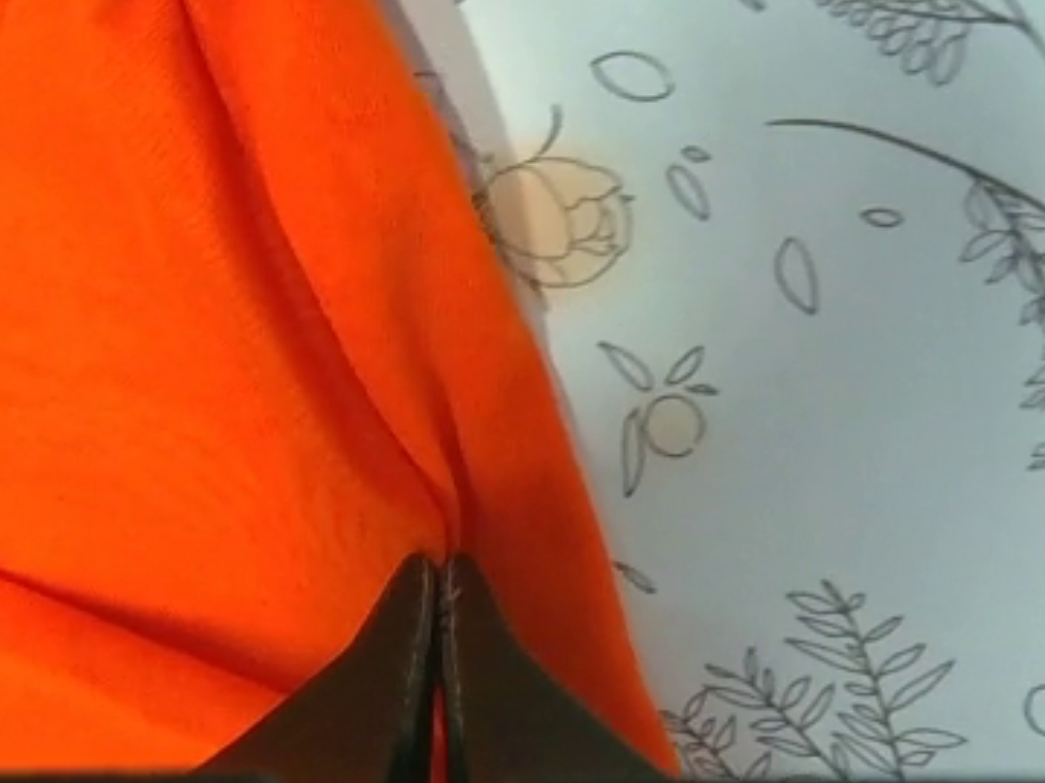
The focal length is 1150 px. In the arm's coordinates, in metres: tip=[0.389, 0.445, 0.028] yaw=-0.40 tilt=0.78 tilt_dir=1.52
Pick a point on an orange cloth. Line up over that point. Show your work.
Orange cloth: at (62, 272)
Going straight down, the gripper lands at: (456, 565)
Offset right in the image ≈ -0.053 m
Offset up in the image ≈ 0.040 m
Image right, in the arm's axes = (cos(yaw), sin(yaw)) = (cos(-0.40), sin(-0.40)) = (0.921, -0.389)
Image up, in the arm's axes = (-sin(yaw), cos(yaw)) = (0.389, 0.921)
Move = offset right · image right + offset up · image up = -0.053 · (0.921, -0.389) + 0.040 · (0.389, 0.921) = (-0.033, 0.057) m
Goal = tip + move = (0.389, 0.445) + (-0.033, 0.057) = (0.356, 0.502) m
Length of the move = √((-0.033)² + 0.057²) = 0.066 m
Lined up before the move (within 0.02 m)? 0.066 ≥ 0.02, so no
